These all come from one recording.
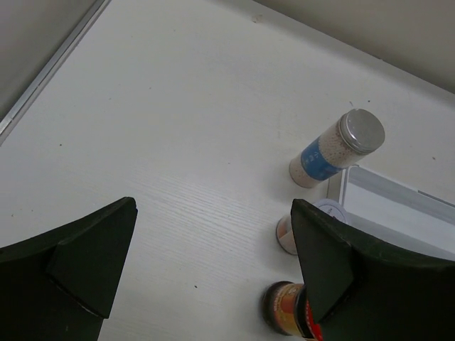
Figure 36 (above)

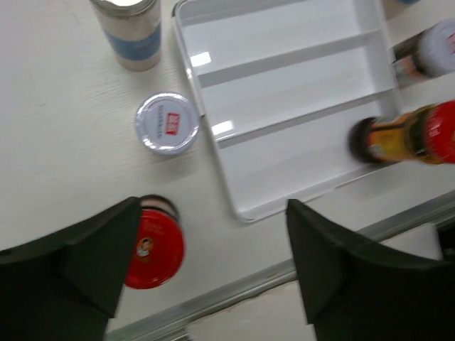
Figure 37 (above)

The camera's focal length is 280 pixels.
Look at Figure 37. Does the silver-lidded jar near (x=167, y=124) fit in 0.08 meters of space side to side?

yes

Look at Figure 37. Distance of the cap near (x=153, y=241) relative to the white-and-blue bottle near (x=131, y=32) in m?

A straight line from the white-and-blue bottle near (x=131, y=32) to the cap near (x=153, y=241) would be 0.182 meters long.

